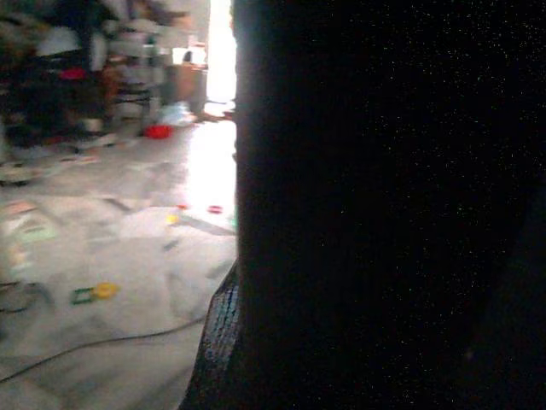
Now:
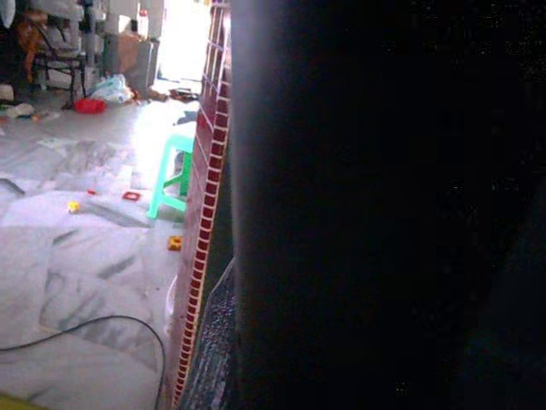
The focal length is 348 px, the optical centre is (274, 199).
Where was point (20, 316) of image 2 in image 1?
[157, 309]
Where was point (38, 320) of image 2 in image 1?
[172, 312]
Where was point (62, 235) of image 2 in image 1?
[169, 243]
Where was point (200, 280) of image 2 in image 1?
hidden
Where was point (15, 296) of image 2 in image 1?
[148, 293]
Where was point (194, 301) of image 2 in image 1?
hidden
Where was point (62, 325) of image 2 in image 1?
[192, 316]
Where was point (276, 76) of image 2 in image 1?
out of view
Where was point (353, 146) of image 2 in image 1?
out of view
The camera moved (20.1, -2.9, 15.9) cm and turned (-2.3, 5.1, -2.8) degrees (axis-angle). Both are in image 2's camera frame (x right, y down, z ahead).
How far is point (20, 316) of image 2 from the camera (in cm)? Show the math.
Match in image 1: (157, 309)
Lens distortion: small
Corrected for the turn = (157, 309) rotated by (2.3, -5.1, 2.8) degrees = (118, 291)
Shift in x = 118 - 20 = 98 px
Pixels from centre = 118 - 274 = -156 px
Depth = (focal length * move right - pixels from centre * move ahead) / shift = (348 * 20.1 - (-156) * 15.9) / 98 = (6994.8 - (-2480.4)) / 98 = 9475.2 / 98 = 96.7 cm
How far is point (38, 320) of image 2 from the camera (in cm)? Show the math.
Match in image 1: (172, 312)
Lens distortion: small
Corrected for the turn = (172, 312) rotated by (2.3, -5.1, 2.8) degrees = (134, 294)
Shift in x = 134 - 38 = 96 px
Pixels from centre = 134 - 274 = -140 px
Depth = (focal length * move right - pixels from centre * move ahead) / shift = (348 * 20.1 - (-140) * 15.9) / 96 = (6994.8 - (-2226)) / 96 = 9220.8 / 96 = 96.0 cm
